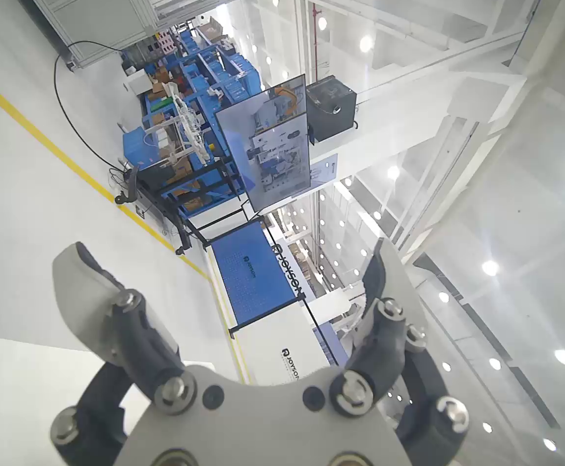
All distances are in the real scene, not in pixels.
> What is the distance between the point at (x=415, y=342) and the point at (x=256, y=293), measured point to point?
3.01 m.
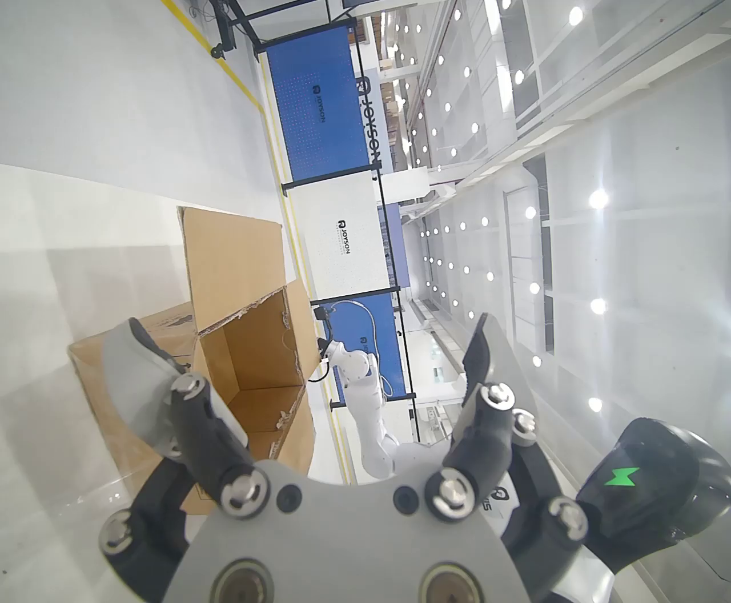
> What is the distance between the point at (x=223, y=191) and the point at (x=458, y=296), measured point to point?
7.09 m.
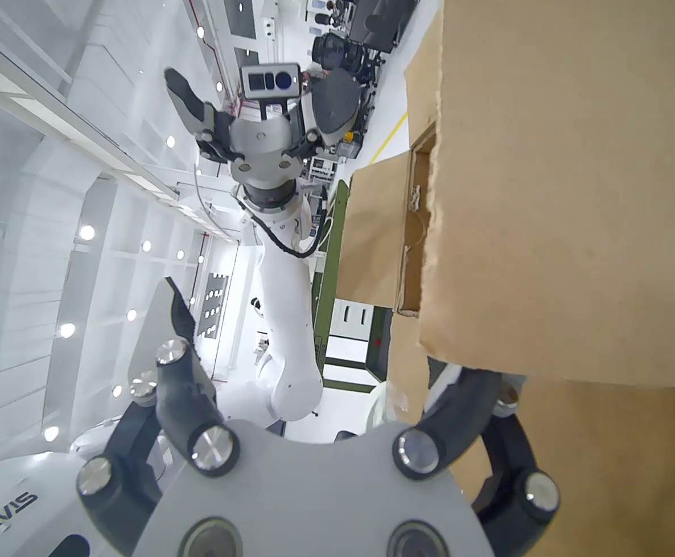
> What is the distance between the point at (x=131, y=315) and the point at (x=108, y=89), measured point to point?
4.11 m.
